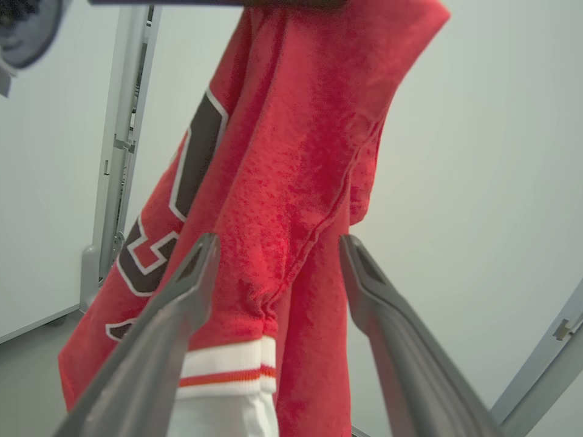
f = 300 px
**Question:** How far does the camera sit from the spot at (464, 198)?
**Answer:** approximately 54.5 centimeters

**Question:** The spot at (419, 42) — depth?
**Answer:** approximately 10.1 centimeters

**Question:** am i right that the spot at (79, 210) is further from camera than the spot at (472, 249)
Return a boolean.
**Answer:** true

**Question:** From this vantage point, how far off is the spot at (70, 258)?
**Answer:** approximately 67.3 centimeters

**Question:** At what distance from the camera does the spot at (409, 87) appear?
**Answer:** approximately 54.1 centimeters

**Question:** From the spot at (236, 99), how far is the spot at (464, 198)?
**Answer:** approximately 53.8 centimeters

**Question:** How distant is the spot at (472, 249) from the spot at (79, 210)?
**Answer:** approximately 83.4 centimeters

